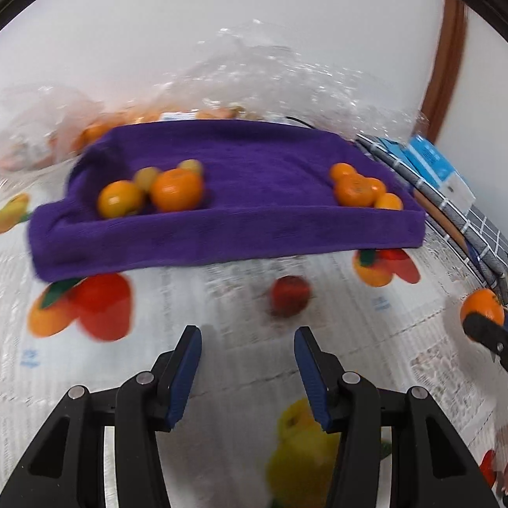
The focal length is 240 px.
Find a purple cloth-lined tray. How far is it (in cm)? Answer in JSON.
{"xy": [242, 152], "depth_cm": 27.6}
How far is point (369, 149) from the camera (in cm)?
28.8
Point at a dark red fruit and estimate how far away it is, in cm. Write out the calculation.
Location: (291, 290)
Endpoints: (290, 275), (290, 316)
Size in the image = 316 - 275 = 41 px
Physical size ≈ 2.4 cm
Depth = focal length * physical size / size in the image = 240 * 2.4 / 41 = 14.0 cm
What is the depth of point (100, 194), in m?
0.166
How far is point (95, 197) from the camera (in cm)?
15.8
